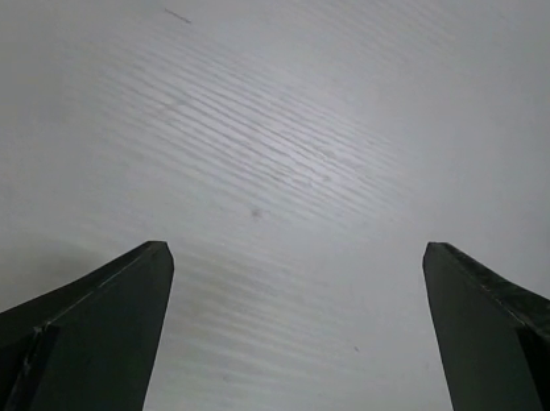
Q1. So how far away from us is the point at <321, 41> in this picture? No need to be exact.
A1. about 0.22 m

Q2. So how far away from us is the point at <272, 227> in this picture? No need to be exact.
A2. about 0.22 m

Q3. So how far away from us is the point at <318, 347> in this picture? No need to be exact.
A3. about 0.23 m

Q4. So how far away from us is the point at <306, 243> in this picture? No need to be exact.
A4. about 0.22 m

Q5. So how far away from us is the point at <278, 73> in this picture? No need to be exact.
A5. about 0.21 m

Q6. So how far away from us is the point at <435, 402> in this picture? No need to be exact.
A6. about 0.25 m

